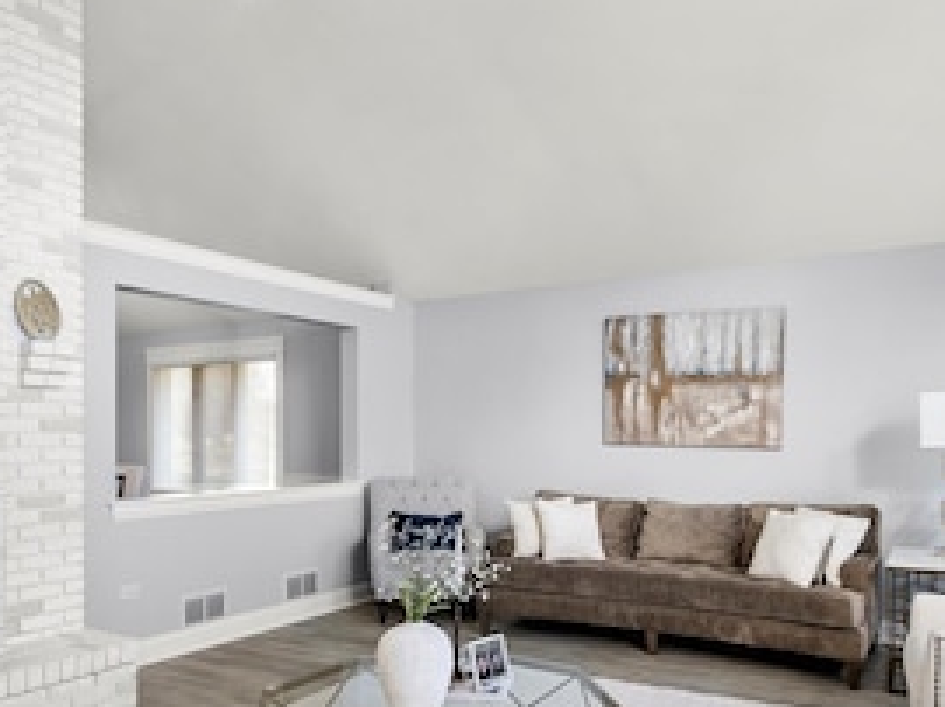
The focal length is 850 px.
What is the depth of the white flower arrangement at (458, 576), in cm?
269.3
